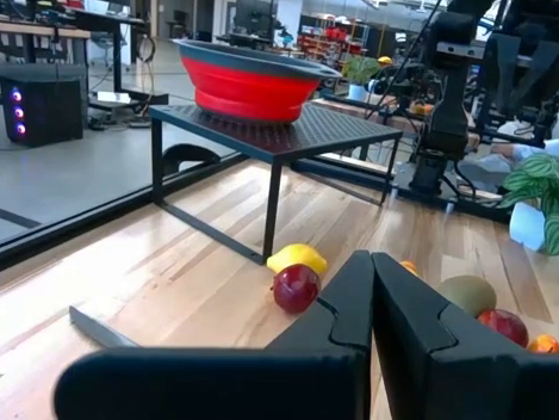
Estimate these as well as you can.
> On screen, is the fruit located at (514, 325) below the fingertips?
Yes.
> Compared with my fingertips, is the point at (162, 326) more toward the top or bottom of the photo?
Bottom.
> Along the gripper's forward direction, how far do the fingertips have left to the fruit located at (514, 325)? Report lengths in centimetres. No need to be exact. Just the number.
21
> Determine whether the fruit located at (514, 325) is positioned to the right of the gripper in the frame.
Yes.
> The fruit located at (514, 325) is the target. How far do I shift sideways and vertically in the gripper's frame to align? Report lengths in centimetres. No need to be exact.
16 right / 17 down
